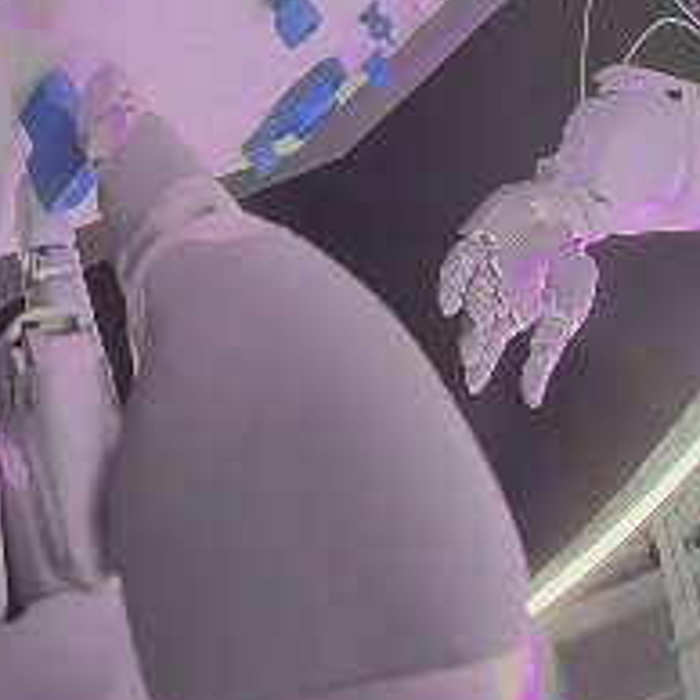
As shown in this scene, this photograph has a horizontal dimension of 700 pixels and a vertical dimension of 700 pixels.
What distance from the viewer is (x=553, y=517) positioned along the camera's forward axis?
4.342ft

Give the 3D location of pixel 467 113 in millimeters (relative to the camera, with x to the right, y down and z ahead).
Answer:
(218, -315, 820)

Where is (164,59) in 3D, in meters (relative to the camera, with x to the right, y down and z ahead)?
(-0.048, -0.064, 0.117)

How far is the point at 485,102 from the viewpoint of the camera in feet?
2.654

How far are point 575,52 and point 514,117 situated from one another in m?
0.145

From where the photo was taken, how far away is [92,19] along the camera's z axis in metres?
0.078

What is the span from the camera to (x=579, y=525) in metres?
1.323

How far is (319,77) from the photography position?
10.87 inches

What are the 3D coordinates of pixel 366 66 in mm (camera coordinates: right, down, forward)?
(21, -172, 358)

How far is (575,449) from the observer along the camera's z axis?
1.255 meters

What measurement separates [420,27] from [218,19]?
1.139ft

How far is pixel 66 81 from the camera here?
10.0 centimetres

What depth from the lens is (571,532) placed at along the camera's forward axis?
1.331 metres

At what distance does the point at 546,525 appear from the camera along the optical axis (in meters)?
1.333
